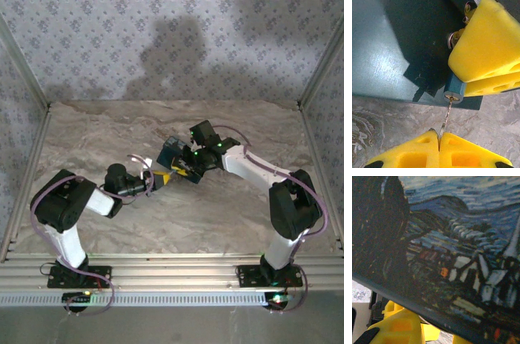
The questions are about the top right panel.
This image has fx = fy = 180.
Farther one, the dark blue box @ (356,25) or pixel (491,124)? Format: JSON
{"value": "pixel (491,124)"}
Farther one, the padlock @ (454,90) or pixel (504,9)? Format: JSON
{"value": "padlock @ (454,90)"}
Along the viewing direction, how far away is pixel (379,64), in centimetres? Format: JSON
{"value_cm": 8.0}
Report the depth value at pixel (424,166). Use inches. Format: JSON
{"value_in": 2.9}
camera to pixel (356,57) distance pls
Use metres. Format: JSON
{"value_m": 0.072}
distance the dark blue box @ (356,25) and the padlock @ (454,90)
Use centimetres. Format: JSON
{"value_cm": 5.2}
